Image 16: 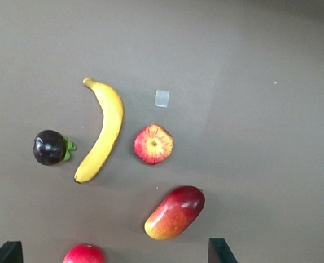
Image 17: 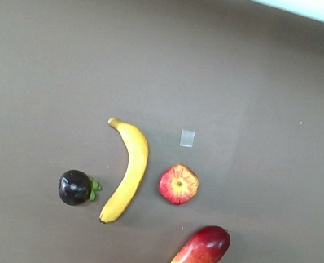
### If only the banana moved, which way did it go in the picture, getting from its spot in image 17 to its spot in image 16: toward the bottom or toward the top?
Toward the top

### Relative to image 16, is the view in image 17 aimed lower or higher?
Higher

